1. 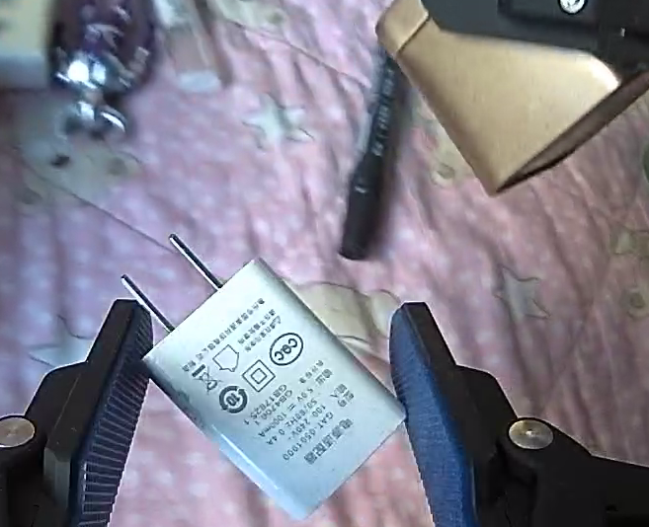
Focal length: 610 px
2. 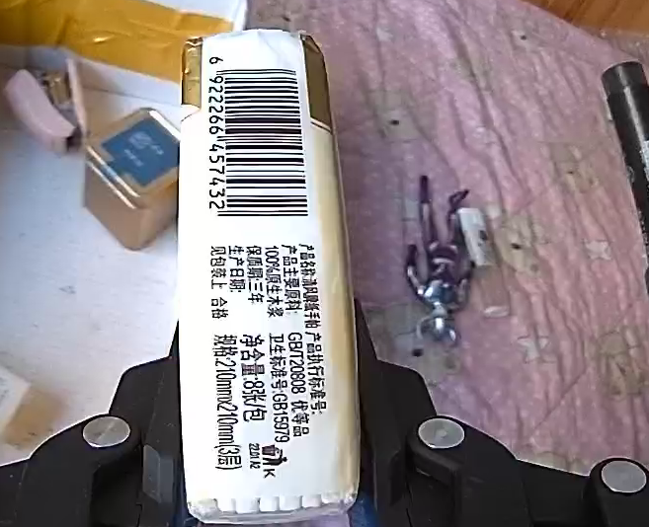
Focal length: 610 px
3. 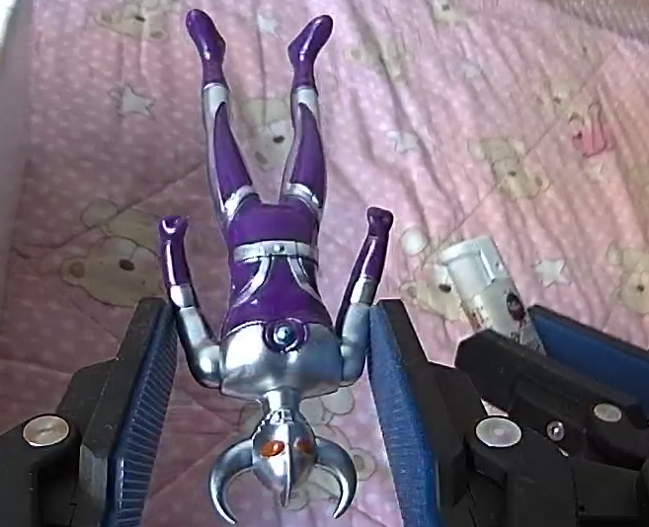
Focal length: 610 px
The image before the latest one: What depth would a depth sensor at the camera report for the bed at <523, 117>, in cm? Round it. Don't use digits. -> Fifty-two centimetres.
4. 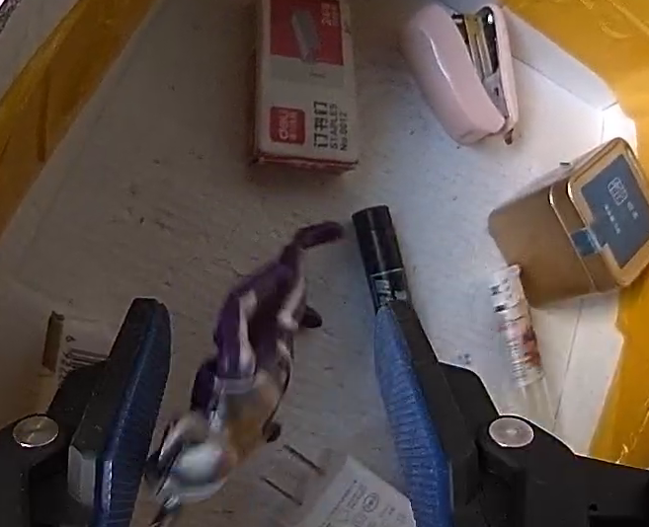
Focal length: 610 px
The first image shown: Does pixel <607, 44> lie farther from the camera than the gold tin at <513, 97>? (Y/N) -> N.
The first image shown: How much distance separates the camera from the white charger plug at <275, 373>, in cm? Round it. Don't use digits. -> Eleven centimetres.
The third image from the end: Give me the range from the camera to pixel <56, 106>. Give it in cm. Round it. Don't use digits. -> Thirty-two centimetres.
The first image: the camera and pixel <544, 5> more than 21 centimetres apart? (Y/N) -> N.
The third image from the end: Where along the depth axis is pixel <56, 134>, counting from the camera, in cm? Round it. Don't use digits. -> Thirty-two centimetres.
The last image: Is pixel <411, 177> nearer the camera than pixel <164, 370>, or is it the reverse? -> Pixel <164, 370>.
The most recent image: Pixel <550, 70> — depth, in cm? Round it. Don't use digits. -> Twenty-seven centimetres.
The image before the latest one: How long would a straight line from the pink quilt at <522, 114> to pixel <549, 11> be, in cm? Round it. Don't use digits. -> Twenty centimetres.
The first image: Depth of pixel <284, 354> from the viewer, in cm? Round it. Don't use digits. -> Eleven centimetres.
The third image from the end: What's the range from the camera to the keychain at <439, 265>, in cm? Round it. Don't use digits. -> Thirty-eight centimetres.
